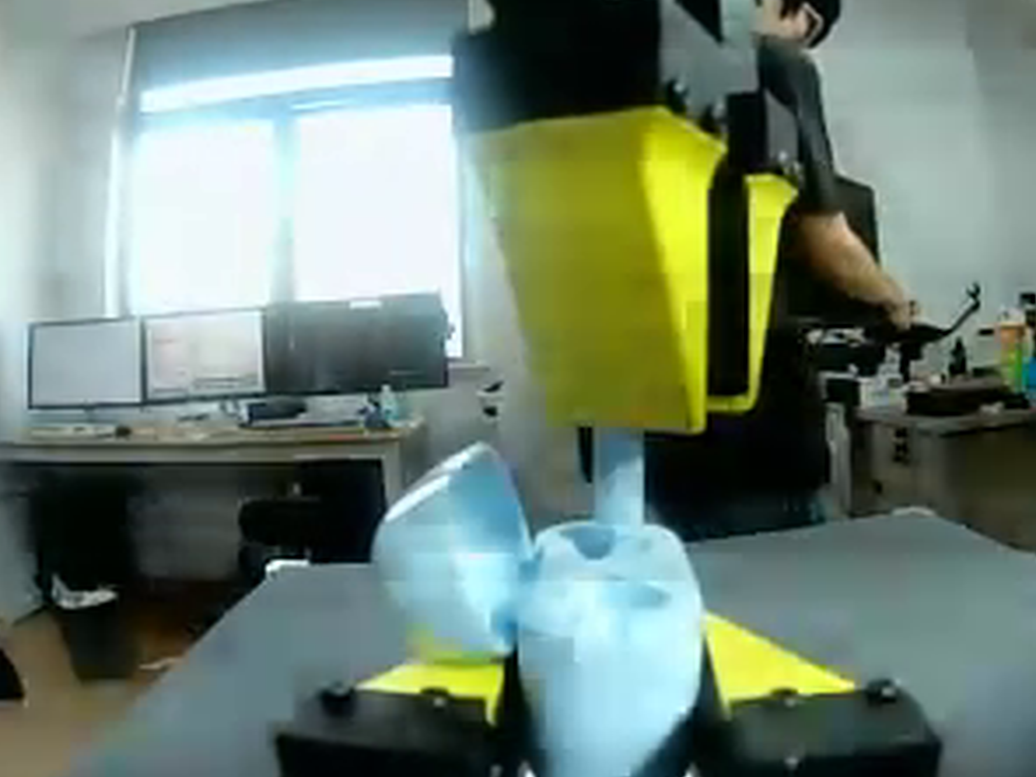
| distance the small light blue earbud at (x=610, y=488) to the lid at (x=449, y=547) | 2.4 cm. |
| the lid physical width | 2.2 cm. |
